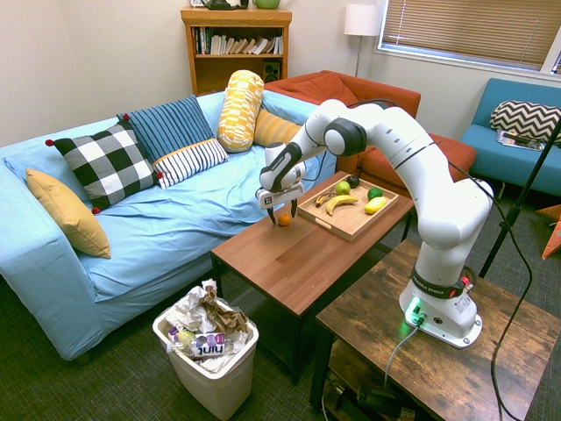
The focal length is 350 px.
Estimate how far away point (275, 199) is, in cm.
140.0
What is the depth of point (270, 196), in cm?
138.5
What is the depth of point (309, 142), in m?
1.048
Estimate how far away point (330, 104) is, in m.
0.963
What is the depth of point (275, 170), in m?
1.161
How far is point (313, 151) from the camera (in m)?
1.065
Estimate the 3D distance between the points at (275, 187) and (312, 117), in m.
0.287
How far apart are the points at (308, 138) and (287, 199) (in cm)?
41.9
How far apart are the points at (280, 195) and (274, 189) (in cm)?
19.6
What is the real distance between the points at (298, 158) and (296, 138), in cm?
6.2
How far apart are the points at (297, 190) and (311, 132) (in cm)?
42.7
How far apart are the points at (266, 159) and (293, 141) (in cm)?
24.3
